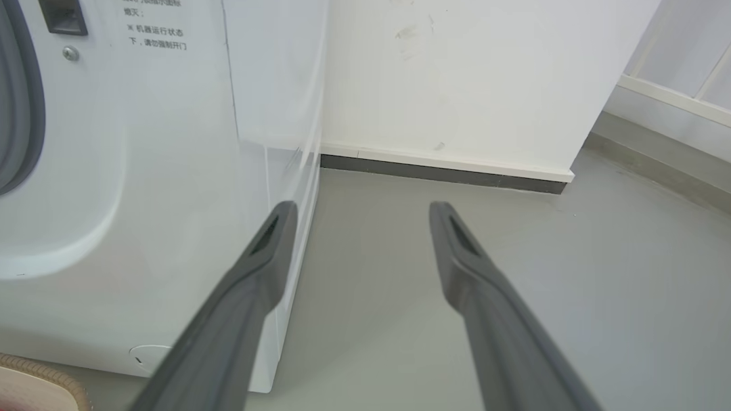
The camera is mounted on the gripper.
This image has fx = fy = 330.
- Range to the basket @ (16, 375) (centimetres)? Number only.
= 33.2
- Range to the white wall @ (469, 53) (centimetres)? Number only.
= 72.3
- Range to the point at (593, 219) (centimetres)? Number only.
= 87.4
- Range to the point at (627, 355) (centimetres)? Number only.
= 58.5
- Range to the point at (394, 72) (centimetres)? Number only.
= 75.9
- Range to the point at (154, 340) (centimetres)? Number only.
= 36.9
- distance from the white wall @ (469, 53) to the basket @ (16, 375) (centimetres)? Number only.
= 88.3
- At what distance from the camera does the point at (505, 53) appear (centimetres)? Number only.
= 72.0
